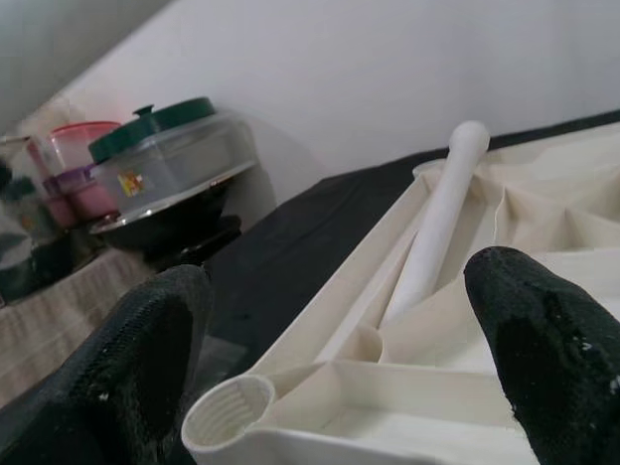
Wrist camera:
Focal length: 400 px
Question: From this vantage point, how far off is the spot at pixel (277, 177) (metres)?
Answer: 0.992 m

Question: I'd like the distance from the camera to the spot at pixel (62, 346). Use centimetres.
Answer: 92.7 cm

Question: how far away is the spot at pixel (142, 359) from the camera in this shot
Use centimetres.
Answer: 6.7 cm

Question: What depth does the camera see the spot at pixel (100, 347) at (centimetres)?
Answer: 6.4 cm

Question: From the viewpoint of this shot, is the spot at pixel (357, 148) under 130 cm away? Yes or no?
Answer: yes

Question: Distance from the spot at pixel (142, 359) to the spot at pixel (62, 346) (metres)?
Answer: 1.051 m

